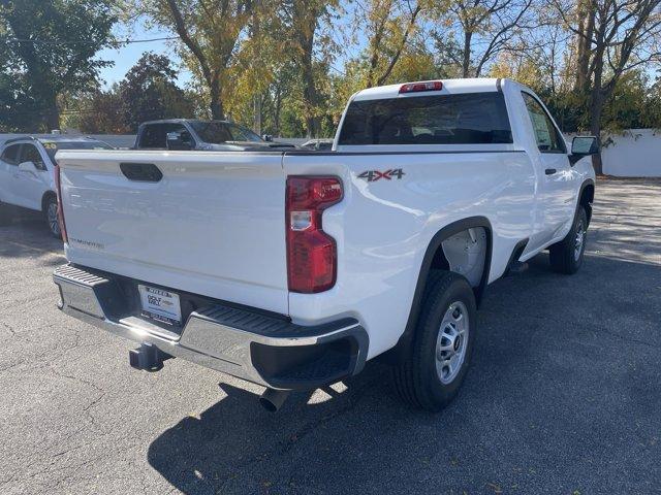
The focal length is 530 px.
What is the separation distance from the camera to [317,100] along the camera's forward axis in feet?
63.5

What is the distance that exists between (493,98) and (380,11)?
12997 mm

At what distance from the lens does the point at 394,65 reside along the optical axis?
1691 centimetres

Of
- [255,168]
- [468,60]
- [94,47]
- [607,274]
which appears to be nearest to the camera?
[255,168]

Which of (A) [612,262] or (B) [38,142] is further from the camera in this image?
(B) [38,142]

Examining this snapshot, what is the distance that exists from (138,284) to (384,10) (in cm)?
1518

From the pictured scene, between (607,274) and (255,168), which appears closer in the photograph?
(255,168)

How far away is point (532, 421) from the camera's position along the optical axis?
125 inches

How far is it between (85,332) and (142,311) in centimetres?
191

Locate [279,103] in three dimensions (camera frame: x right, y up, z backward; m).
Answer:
(-4.39, 12.37, -45.50)

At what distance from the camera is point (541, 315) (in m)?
5.00

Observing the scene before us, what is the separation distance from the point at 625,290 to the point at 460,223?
3558 mm

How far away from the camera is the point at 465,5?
61.4 ft

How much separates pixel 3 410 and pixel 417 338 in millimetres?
2650

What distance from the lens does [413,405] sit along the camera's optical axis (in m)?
3.20

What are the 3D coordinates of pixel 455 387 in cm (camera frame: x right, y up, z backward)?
(80, -89, -337)

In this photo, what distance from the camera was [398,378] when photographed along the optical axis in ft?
10.1

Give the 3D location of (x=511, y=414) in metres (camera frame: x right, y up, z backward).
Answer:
(1.12, -1.03, -3.27)

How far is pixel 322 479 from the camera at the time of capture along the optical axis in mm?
2703

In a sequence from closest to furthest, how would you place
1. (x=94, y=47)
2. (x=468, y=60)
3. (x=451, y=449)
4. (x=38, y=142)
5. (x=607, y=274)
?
1. (x=451, y=449)
2. (x=607, y=274)
3. (x=38, y=142)
4. (x=468, y=60)
5. (x=94, y=47)

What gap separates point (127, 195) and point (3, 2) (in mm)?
27323

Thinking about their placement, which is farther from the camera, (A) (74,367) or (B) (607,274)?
(B) (607,274)

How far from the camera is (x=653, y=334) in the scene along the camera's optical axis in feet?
14.7
